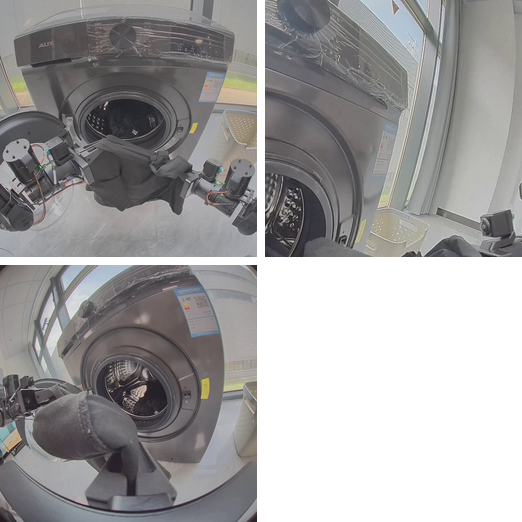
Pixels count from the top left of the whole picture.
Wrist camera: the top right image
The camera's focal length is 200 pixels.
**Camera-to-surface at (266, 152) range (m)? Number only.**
0.19

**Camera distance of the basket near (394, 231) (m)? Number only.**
1.03

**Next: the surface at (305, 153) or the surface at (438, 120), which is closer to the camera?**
surface at (305, 153)

